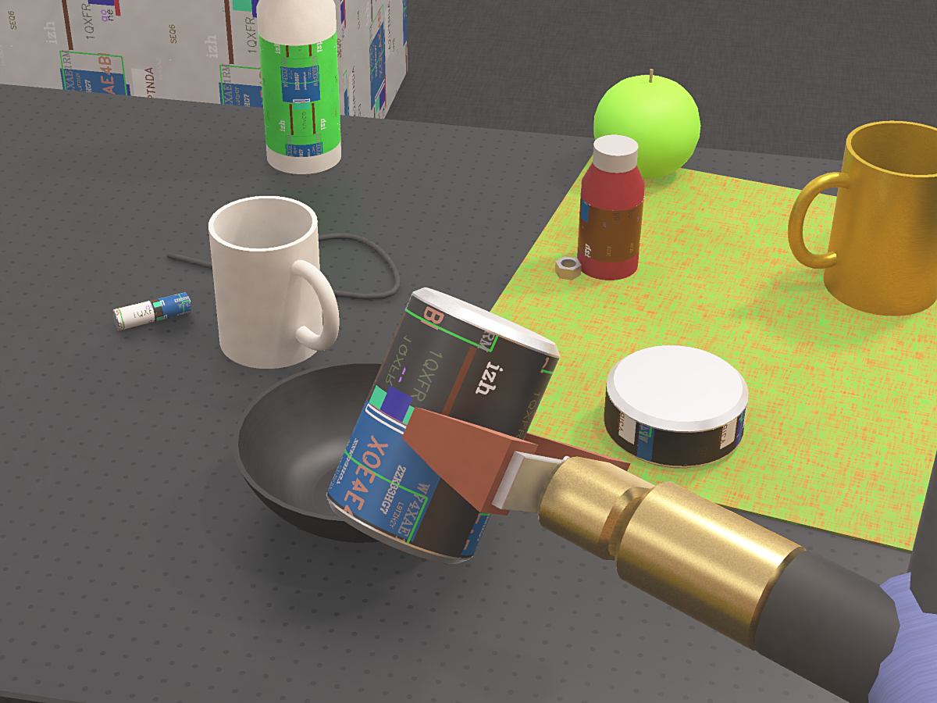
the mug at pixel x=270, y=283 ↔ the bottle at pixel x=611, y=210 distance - 24.4 centimetres
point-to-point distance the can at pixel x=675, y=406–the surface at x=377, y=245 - 29.9 centimetres
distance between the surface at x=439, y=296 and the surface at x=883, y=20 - 295.6 centimetres
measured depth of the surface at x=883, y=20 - 342.4 centimetres
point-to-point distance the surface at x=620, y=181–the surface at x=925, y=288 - 21.8 centimetres
